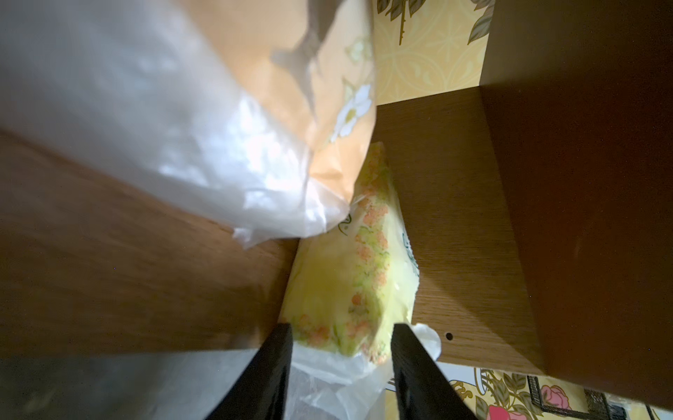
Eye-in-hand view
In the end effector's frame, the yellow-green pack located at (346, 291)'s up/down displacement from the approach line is 1.0 cm up.
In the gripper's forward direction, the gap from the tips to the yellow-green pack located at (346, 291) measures 1.3 cm.
